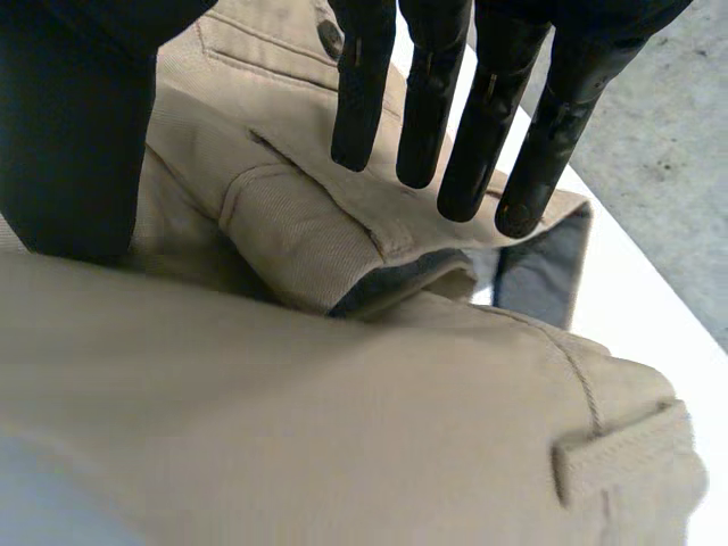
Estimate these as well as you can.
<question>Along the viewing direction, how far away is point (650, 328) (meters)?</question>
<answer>roughly 0.467 meters</answer>
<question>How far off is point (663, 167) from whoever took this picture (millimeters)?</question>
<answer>roughly 514 millimeters</answer>
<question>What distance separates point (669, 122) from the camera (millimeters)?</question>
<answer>roughly 502 millimeters</answer>
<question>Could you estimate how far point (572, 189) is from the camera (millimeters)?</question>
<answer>roughly 543 millimeters</answer>
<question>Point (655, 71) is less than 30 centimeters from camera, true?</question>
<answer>nope</answer>
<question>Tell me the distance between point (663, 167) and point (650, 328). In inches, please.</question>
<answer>roughly 7.5 inches</answer>
